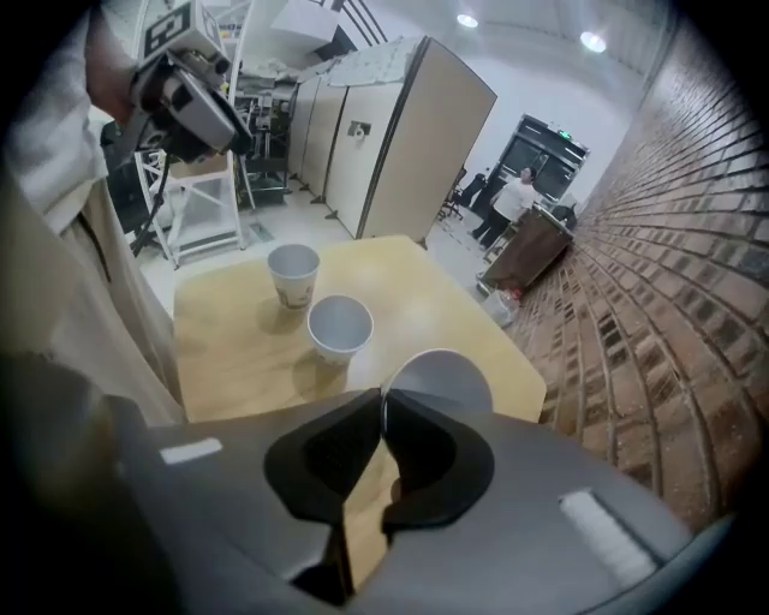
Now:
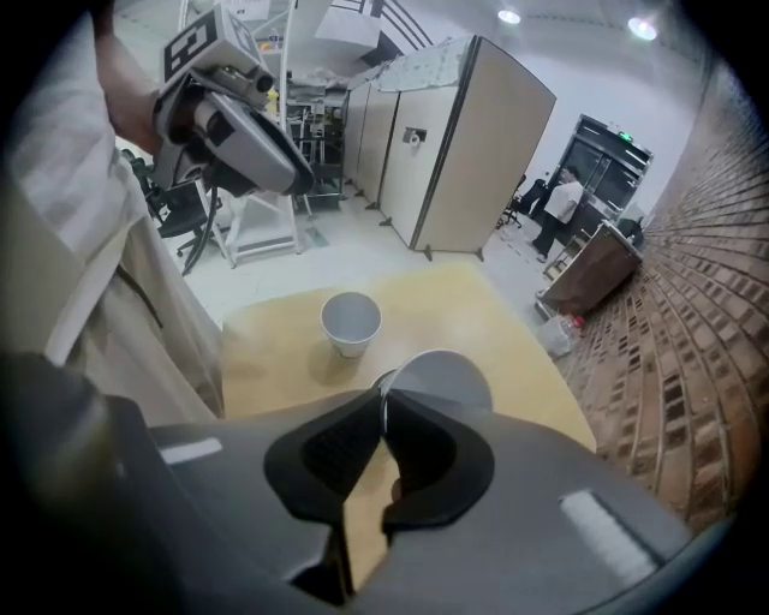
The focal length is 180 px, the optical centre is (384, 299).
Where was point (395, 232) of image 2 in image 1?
[341, 224]
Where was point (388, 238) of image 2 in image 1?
[334, 230]
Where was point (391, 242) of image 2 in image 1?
[336, 233]
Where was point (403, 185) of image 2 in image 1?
[347, 178]
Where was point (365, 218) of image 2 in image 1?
[311, 211]
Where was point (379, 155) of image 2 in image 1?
[324, 148]
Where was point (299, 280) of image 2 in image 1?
hidden
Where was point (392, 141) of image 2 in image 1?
[338, 134]
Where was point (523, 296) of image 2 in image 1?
[465, 279]
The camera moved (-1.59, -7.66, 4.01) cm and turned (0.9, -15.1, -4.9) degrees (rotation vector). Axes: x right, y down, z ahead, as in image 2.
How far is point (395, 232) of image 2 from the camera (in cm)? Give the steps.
Match in image 1: (341, 224)
Lens distortion: small
Without the rotation = (341, 224) rotated by (-0.9, 15.1, 4.9) degrees = (395, 228)
Disparity in y = 228 − 232 = -4 px, too small to triangulate
Estimated depth ≈ 190.5 cm
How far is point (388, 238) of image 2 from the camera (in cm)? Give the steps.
Match in image 1: (334, 230)
Lens distortion: small
Without the rotation = (334, 230) rotated by (-0.9, 15.1, 4.9) degrees = (388, 234)
Disparity in y = 234 − 238 = -4 px, too small to triangulate
Estimated depth ≈ 181.4 cm
